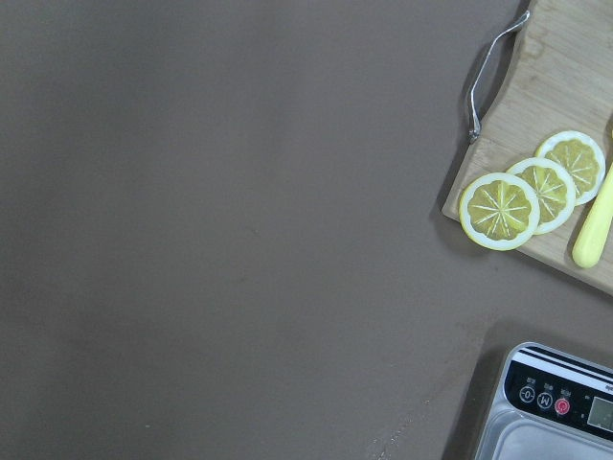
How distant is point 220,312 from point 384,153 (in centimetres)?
17.5

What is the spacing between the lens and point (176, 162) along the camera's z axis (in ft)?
1.10

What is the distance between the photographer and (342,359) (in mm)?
340

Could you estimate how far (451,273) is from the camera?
35.0 cm

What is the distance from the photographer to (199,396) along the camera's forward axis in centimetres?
32.9

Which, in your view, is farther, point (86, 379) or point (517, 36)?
point (517, 36)

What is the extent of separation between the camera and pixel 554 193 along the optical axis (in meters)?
0.34

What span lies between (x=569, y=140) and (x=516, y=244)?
0.09 metres

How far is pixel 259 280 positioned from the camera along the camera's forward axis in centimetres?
33.7

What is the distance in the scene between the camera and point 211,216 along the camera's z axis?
33.5 centimetres

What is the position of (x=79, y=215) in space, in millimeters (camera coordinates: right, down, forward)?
(-167, -13, 327)

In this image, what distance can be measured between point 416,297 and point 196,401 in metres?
0.18

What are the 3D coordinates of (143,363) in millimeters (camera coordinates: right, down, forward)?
(-120, 96, 326)

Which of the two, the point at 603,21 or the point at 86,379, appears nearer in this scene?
the point at 86,379

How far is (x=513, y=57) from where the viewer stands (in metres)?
0.35

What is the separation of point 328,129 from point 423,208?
0.318ft

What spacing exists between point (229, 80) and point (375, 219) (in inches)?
6.11

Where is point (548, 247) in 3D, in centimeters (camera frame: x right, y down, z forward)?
(18.5, 1.2, 34.1)

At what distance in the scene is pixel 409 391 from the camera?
13.52 inches

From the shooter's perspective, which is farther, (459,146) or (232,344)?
(459,146)

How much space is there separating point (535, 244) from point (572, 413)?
0.13m
